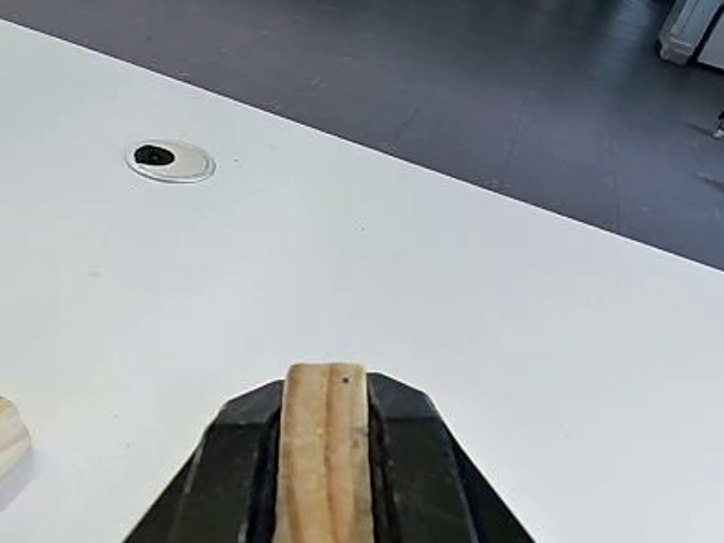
farthest of the point at (416, 327) and the point at (242, 459) = point at (416, 327)
farther object (the point at (296, 400) | the point at (70, 349)) = point at (70, 349)
the point at (112, 296) depth from viewpoint (meters) = 0.27
measured depth of the point at (371, 162) (meters) = 0.43
the point at (8, 520) observed depth (meters) = 0.17
estimated 3D distance, the point at (416, 327) to the point at (371, 162) (meters) = 0.17
